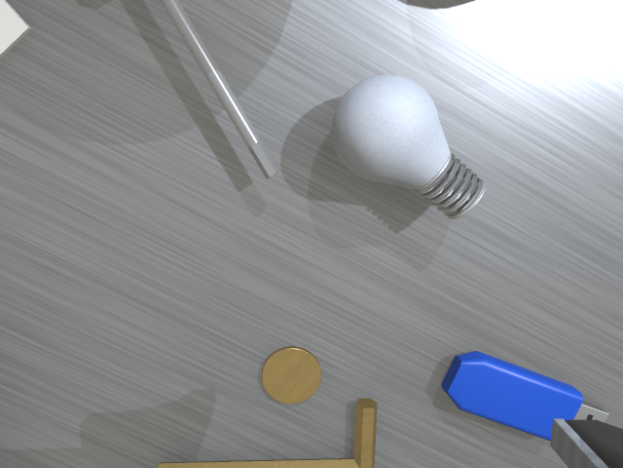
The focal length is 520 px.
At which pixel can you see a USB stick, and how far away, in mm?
[514,395], 169 mm

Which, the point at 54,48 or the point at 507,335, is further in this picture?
the point at 507,335

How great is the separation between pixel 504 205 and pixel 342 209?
5.0cm

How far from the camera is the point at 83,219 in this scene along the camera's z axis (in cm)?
15.2

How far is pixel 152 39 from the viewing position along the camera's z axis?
0.144 meters

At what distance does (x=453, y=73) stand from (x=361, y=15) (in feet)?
0.103

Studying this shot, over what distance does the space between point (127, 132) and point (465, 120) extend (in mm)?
99

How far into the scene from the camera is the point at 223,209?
0.511 ft

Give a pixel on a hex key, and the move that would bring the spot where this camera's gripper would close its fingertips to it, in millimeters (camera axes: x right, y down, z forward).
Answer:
(357, 461), offset (27, 44, 95)

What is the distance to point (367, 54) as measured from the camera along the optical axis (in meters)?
0.151

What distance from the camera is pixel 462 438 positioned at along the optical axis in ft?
0.591

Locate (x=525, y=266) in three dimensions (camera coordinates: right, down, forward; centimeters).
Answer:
(6.7, 1.0, 17.0)

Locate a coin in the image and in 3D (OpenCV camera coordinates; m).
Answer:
[291, 374], at (-0.006, 0.045, 0.167)

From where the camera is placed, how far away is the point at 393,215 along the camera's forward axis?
0.531 ft

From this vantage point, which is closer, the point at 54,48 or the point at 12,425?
the point at 54,48

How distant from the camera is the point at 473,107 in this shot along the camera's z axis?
0.517 feet

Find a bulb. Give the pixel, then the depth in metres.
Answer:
(402,143), 0.130 metres

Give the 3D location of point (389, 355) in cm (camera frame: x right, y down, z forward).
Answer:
(2.5, 3.9, 17.1)

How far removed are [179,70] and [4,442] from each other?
131 mm

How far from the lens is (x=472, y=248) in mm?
167
